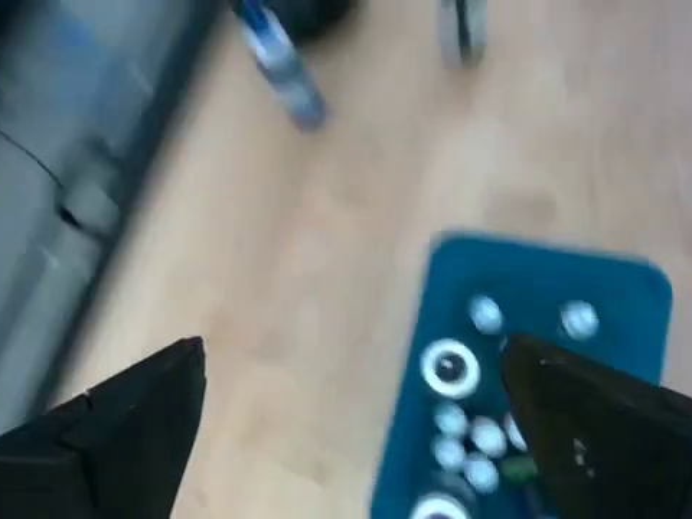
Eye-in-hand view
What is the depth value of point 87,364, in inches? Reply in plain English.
Point 87,364 sits 15.5 inches from the camera.

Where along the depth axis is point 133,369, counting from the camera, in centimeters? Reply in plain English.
Seen from the camera, point 133,369 lies at a depth of 8.2 centimeters.

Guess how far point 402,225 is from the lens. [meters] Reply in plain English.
The camera sees point 402,225 at a depth of 0.360 meters.

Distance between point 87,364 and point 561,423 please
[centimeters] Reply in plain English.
Going straight from point 87,364 to point 561,423 covers 41.3 centimeters.

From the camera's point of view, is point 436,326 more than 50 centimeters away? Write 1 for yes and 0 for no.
0

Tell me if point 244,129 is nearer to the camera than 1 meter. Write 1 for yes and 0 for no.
1

